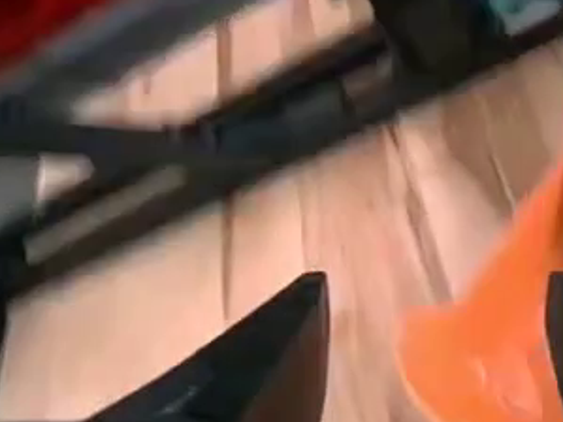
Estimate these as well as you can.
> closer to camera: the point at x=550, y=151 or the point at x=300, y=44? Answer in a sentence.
Of the point at x=550, y=151 and the point at x=300, y=44, the one in front from the camera's view is the point at x=550, y=151.
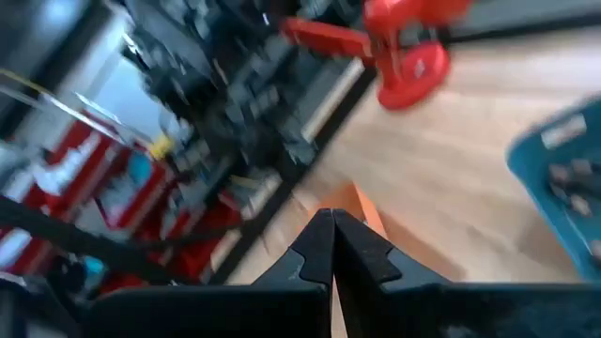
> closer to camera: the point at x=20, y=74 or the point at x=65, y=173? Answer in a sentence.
Of the point at x=20, y=74 and the point at x=65, y=173, the one in front from the camera's view is the point at x=65, y=173.
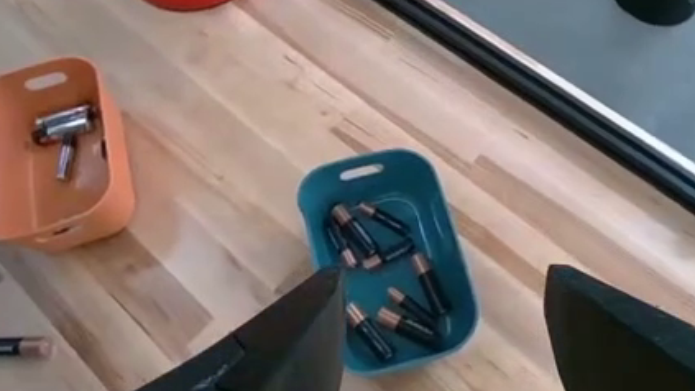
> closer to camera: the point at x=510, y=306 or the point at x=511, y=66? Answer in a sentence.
Of the point at x=510, y=306 and the point at x=511, y=66, the one in front from the camera's view is the point at x=510, y=306.
